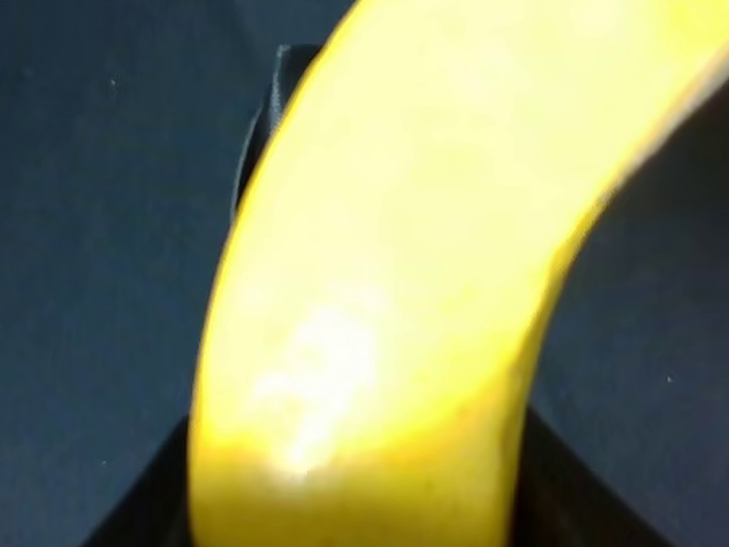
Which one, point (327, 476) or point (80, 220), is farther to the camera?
point (80, 220)

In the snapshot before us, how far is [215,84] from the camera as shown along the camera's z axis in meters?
0.31

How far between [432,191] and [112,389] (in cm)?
24.5

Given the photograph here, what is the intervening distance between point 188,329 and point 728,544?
171 millimetres

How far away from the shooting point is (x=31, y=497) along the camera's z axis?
0.31 m

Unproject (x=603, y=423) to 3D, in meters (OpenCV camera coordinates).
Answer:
(0.070, 0.044, 0.298)

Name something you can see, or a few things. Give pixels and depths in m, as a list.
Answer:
- banana (437, 256): 0.086 m

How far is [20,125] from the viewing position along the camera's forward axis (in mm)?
315

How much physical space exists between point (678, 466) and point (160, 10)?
0.21 m

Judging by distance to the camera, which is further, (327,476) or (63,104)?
(63,104)

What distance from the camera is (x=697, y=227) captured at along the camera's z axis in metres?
0.30

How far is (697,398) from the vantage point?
0.30m

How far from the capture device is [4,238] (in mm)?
315

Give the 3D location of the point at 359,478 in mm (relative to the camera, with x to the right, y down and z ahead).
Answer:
(0, 18, 87)

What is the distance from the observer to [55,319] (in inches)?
12.31

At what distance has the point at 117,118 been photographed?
0.31 meters

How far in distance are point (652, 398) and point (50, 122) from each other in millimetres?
205

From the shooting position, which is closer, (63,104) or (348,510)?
(348,510)
